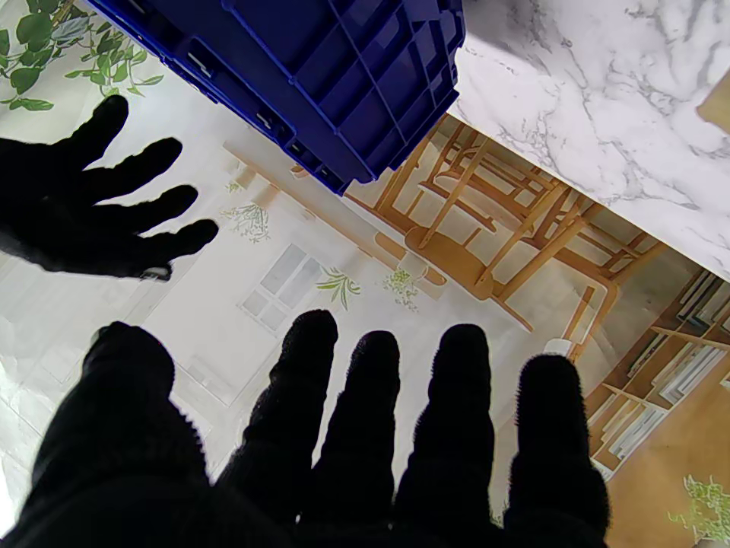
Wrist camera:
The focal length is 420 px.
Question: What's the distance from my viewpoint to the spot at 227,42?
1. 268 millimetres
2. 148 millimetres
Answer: 2

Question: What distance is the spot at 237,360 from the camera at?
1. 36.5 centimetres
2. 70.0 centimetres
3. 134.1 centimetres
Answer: 2

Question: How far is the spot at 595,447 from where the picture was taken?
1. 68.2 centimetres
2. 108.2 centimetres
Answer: 1

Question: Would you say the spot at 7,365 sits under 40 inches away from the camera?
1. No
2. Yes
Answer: 2

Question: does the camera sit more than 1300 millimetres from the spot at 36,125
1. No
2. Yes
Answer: 1

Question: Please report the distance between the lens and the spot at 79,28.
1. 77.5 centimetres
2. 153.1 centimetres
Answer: 1

